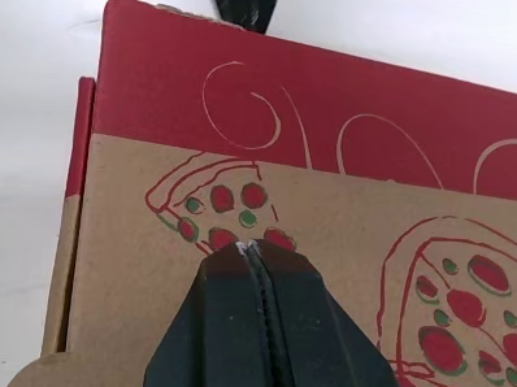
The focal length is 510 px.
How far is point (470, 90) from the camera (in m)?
0.164
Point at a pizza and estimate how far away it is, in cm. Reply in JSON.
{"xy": [212, 199], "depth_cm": 11.4}
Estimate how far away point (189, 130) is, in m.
0.122
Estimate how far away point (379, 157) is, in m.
0.136
